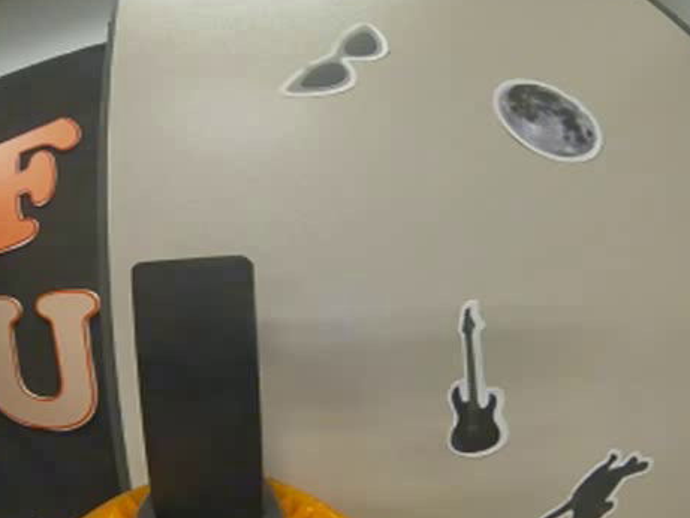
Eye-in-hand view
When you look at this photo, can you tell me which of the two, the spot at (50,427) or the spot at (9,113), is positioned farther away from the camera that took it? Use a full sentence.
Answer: Between the spot at (50,427) and the spot at (9,113), the more distant from the lens is the spot at (9,113).
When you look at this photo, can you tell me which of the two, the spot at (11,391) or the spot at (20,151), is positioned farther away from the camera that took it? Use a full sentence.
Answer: Between the spot at (11,391) and the spot at (20,151), the more distant from the lens is the spot at (20,151).
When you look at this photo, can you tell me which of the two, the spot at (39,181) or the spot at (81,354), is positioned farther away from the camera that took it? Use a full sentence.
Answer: Between the spot at (39,181) and the spot at (81,354), the more distant from the lens is the spot at (39,181).
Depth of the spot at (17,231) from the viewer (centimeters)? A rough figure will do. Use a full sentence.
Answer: The camera depth at the spot at (17,231) is 91 centimetres.
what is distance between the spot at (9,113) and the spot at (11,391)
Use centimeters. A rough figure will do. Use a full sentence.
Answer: The distance of the spot at (9,113) from the spot at (11,391) is about 86 centimetres.
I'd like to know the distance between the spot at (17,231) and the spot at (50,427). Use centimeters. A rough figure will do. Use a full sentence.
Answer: The real-world distance between the spot at (17,231) and the spot at (50,427) is approximately 51 centimetres.
